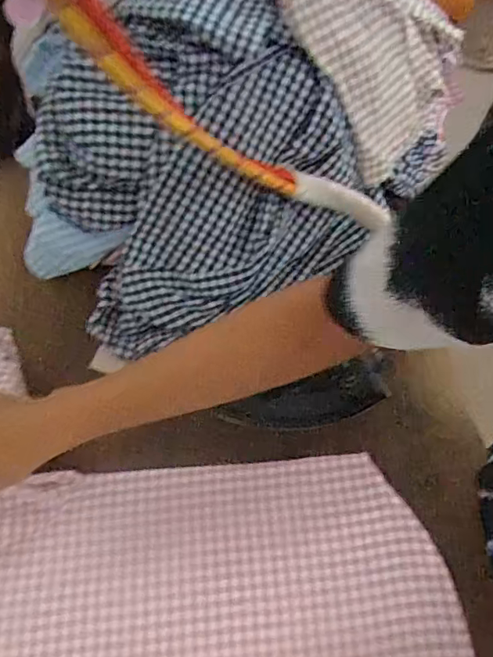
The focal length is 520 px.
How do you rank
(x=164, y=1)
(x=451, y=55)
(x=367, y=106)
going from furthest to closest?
(x=451, y=55), (x=367, y=106), (x=164, y=1)

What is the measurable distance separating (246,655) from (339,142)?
0.548 meters

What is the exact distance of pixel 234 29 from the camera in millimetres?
494

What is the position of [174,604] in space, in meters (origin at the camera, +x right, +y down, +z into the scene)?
(-0.072, 0.279, 0.535)

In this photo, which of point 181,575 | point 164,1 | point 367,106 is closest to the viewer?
point 164,1

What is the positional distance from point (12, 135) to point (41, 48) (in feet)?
0.576

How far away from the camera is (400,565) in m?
0.554

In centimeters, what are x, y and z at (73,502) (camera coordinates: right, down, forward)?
(-18.6, 18.6, 56.5)

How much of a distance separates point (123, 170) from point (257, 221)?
0.519 feet

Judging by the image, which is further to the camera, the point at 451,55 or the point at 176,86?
the point at 451,55

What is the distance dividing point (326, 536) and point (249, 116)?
1.504ft

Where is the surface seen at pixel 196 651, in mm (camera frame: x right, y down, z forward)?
(-48, 314, 516)

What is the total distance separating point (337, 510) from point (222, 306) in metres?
0.266

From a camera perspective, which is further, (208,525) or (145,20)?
(208,525)

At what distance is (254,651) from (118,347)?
345mm

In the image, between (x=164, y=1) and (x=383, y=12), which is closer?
(x=164, y=1)

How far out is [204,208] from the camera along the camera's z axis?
570 millimetres

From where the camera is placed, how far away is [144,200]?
0.556 metres

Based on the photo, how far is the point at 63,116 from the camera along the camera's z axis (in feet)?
1.731

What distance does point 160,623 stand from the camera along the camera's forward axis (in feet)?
1.735

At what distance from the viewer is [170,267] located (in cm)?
60.6

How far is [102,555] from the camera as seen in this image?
54.7cm

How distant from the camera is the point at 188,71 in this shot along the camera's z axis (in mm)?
513
